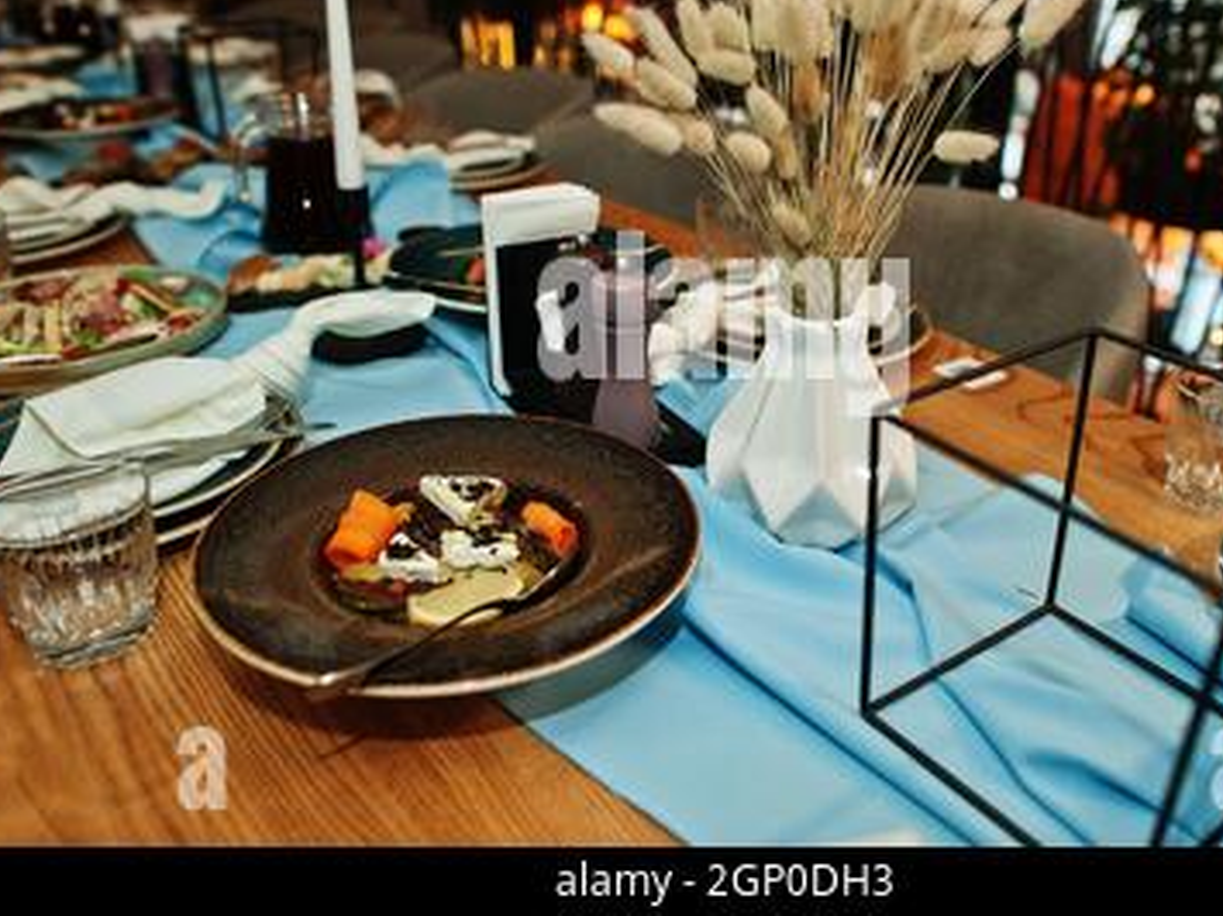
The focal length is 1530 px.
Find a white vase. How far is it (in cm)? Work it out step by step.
Position in the image: (811, 435)
Endpoints: (797, 318), (821, 545)
Span in pixels = sqrt((821 - 797)^2 + (545 - 318)^2) = 228 px
Real span ≈ 14.9 cm
Depth = focal length * real span / span in pixels = 1530 * 14.9 / 228 = 100.0 cm
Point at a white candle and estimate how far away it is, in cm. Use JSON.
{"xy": [339, 63], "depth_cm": 127.6}
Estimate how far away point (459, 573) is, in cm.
91.6
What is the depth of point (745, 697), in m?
0.884
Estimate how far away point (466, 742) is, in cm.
84.4
